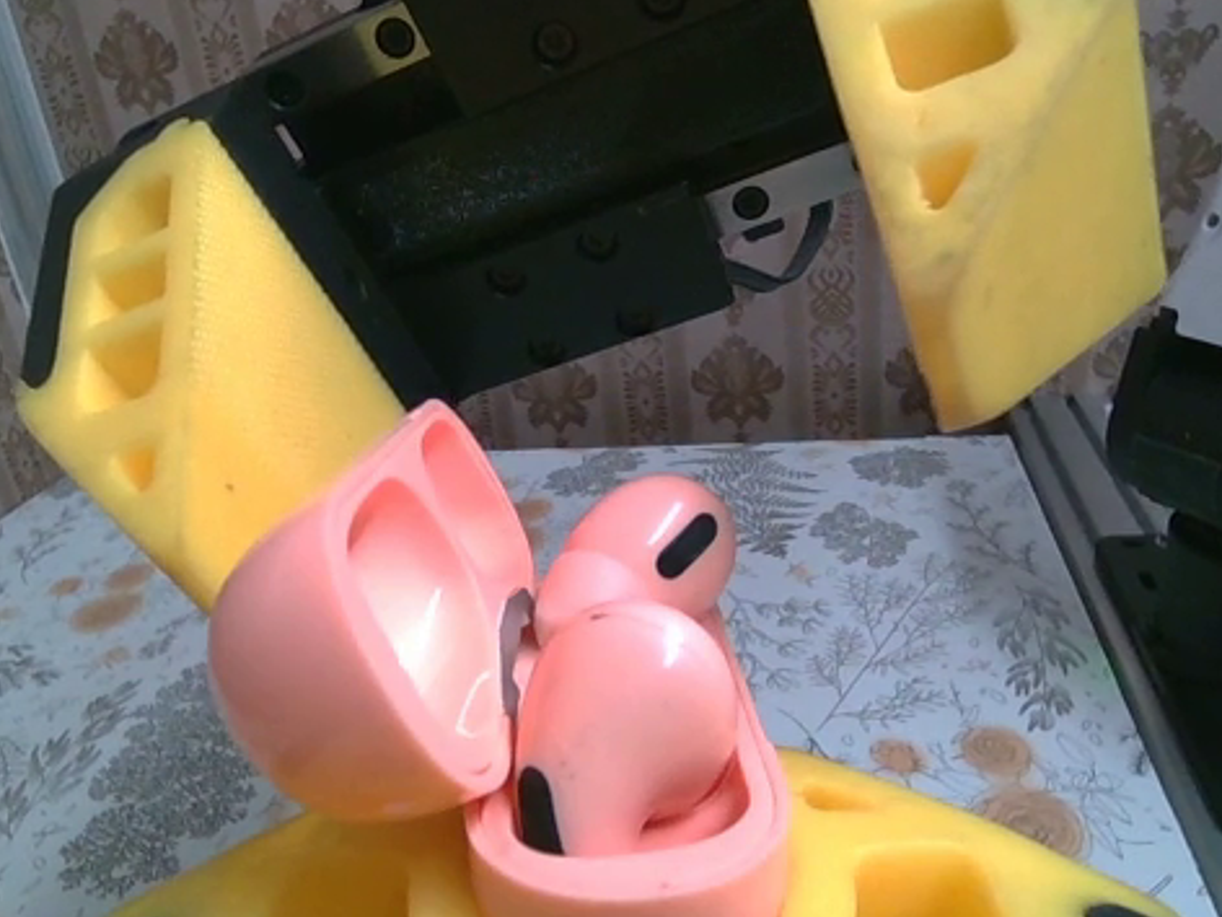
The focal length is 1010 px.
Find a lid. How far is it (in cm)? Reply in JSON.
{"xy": [348, 638], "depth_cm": 5.6}
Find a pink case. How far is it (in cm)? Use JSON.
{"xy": [627, 874], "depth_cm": 5.8}
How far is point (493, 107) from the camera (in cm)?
14.6
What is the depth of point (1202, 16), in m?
0.602
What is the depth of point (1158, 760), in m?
0.389
